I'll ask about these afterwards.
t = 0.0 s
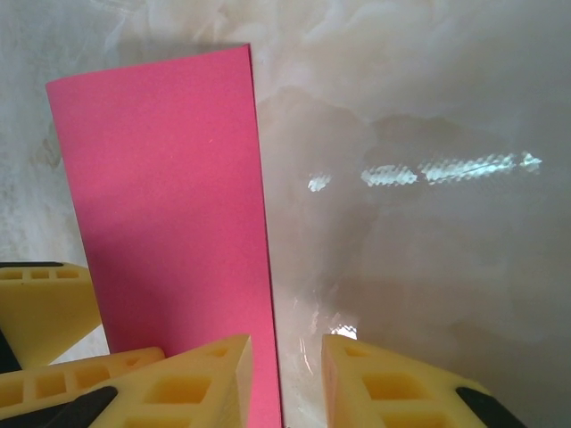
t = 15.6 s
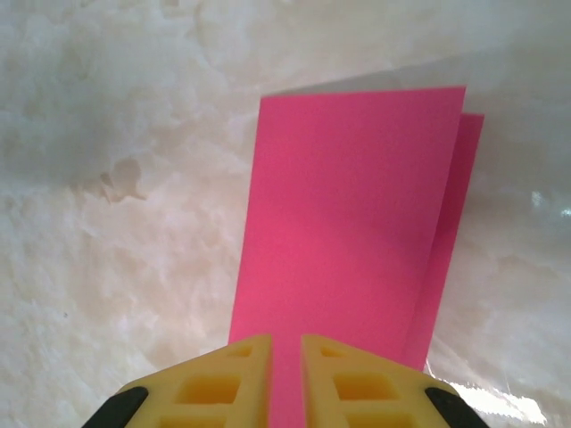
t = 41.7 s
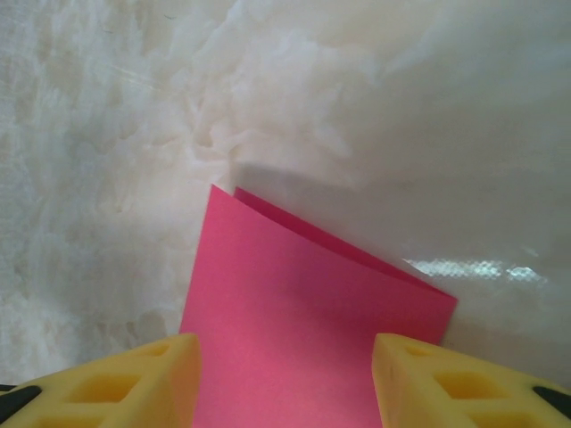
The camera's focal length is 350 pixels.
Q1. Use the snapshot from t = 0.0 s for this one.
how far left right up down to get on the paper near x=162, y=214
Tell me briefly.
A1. Correction is 0.046 m left and 0.018 m up.

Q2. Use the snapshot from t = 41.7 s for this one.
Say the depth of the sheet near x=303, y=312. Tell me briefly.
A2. That's 0.123 m.

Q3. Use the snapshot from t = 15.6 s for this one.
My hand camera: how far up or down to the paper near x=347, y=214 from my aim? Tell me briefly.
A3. Approximately 0.009 m up.

